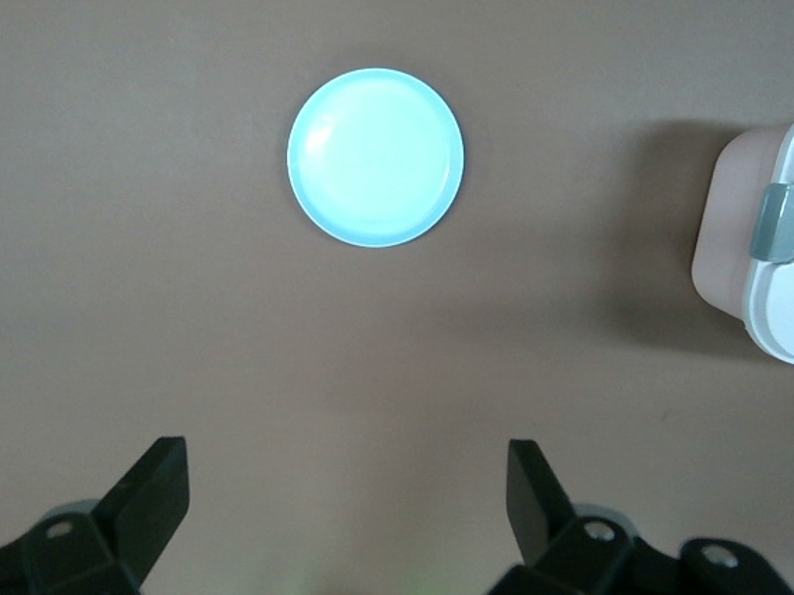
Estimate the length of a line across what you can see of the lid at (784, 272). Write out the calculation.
Actual size ≈ 18.7 cm
Opposite edges: (784, 142), (784, 359)
Size in the image = 359 − 142 = 217 px
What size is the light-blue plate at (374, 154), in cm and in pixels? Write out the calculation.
Actual size ≈ 18.6 cm
Opposite edges: (375, 69), (375, 247)
Size in the image = 247 − 69 = 178 px
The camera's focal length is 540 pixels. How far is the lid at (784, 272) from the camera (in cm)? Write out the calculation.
Distance = focal length × actual size / size in the image = 540 × 18.7 / 217 = 46.5 cm
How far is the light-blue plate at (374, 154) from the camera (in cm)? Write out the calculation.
Distance = focal length × actual size / size in the image = 540 × 18.6 / 178 = 56.4 cm
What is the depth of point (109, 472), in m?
0.653
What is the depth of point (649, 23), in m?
0.567
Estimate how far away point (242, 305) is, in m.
0.618
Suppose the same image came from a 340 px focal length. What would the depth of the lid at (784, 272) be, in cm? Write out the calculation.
Distance = focal length × actual size / size in the image = 340 × 18.7 / 217 = 29.3 cm
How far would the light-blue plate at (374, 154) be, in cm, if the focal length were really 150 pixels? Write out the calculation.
Distance = focal length × actual size / size in the image = 150 × 18.6 / 178 = 15.7 cm
